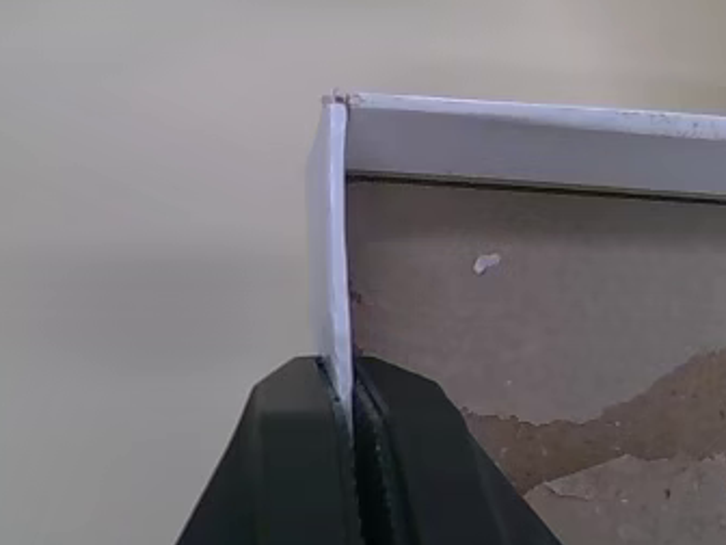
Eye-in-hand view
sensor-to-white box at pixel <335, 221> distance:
9.2 cm
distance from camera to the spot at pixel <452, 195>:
11.5 cm
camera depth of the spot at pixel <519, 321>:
11.7 cm
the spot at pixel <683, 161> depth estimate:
11.7 cm
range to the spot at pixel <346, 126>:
10.1 cm
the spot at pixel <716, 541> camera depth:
11.8 cm
